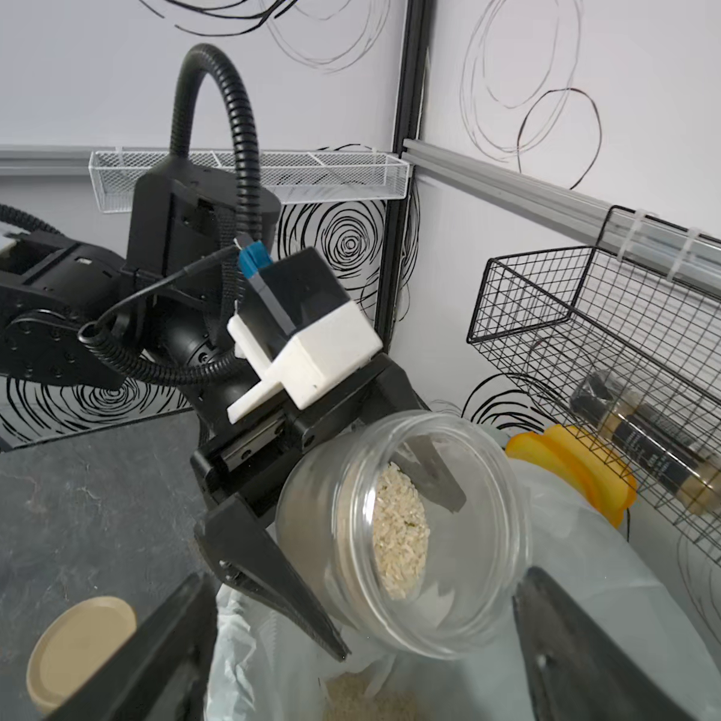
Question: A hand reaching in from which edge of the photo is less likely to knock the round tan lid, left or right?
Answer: right

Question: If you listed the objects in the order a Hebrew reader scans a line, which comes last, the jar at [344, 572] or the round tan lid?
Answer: the round tan lid

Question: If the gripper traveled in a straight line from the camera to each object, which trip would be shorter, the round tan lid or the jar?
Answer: the jar

